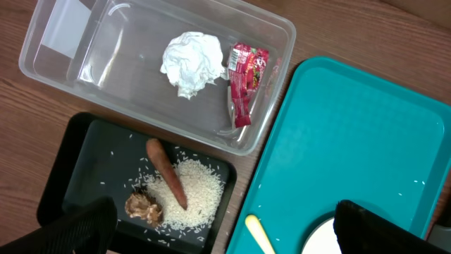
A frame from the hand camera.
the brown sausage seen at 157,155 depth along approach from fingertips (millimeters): 232
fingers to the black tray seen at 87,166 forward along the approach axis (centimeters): 24.3
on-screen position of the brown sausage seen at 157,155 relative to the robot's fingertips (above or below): above
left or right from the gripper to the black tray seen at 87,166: left
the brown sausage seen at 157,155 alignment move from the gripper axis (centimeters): left 10.8; down 12.5
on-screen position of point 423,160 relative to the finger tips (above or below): above
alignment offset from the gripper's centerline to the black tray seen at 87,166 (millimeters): left 234; down 153
